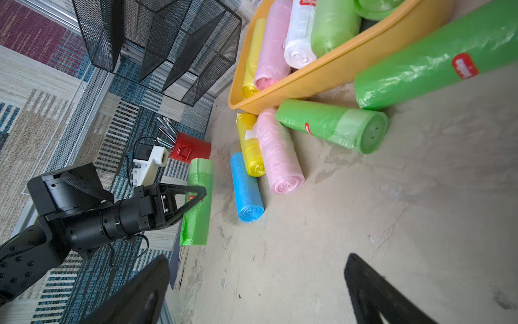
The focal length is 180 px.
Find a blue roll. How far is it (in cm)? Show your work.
Location: (249, 200)
Edge pixels: (242, 153), (252, 221)
Size in the image = sqrt((252 - 242)**2 + (221 - 153)**2) = 69 px
Real size ~ 12.7 cm
Distance = focal length * real size / size in the image = 180 * 12.7 / 69 = 33.1 cm
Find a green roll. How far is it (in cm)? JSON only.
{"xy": [407, 81], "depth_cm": 16.2}
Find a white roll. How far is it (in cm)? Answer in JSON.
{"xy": [299, 55], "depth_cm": 24.0}
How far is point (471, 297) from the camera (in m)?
0.123
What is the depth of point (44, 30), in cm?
55.7
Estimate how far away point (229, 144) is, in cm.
53.1
